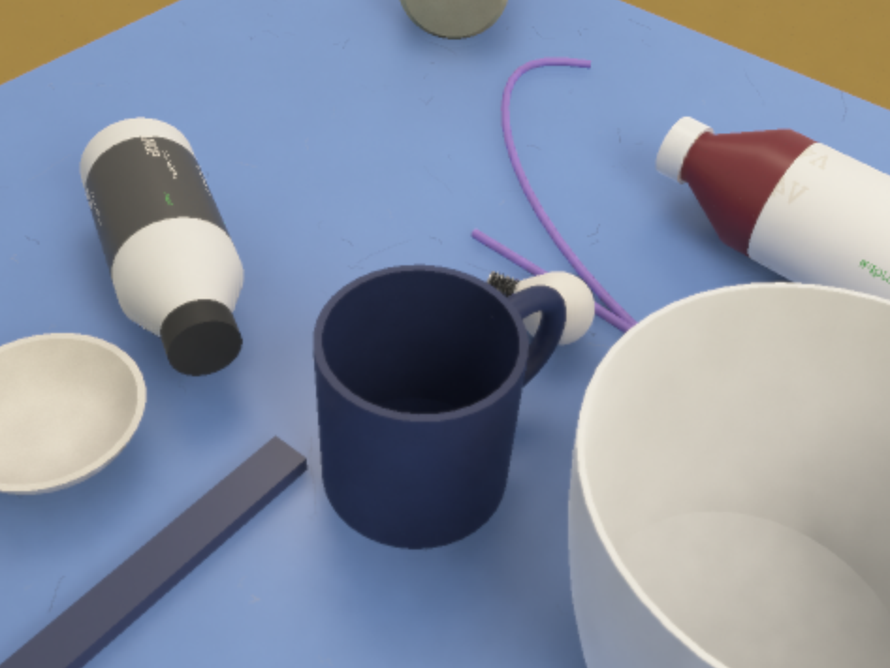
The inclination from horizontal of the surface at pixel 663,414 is 80 degrees.
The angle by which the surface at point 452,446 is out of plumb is 0 degrees.
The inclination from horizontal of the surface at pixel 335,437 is 90 degrees.
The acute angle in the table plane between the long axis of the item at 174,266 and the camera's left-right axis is 67 degrees.
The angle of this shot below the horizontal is 46 degrees.
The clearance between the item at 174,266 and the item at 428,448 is 46 millimeters.
